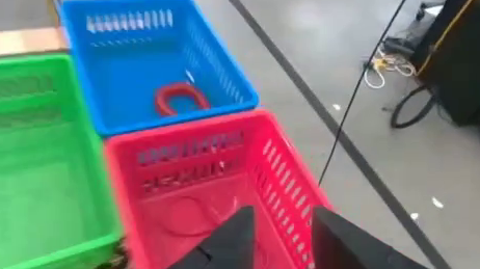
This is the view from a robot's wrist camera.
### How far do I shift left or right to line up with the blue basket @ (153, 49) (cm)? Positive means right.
-11.2

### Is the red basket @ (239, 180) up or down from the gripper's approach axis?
down

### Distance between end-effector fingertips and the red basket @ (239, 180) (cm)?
14.9

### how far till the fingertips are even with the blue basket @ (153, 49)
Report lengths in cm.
24.5

